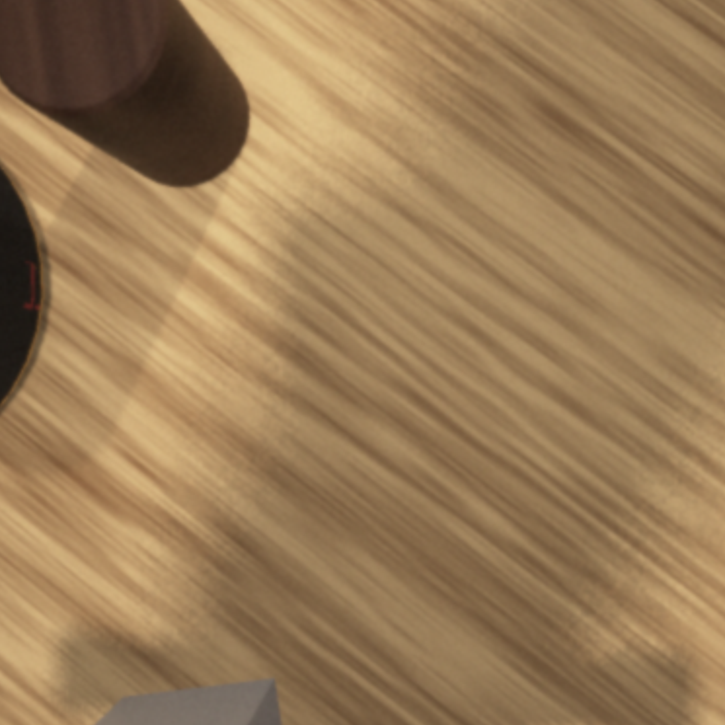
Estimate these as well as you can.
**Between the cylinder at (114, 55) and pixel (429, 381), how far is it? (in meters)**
~0.089 meters

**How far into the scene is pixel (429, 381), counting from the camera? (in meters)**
~0.169 meters

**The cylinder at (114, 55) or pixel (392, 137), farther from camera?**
Pixel (392, 137)

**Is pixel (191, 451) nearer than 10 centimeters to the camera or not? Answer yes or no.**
No

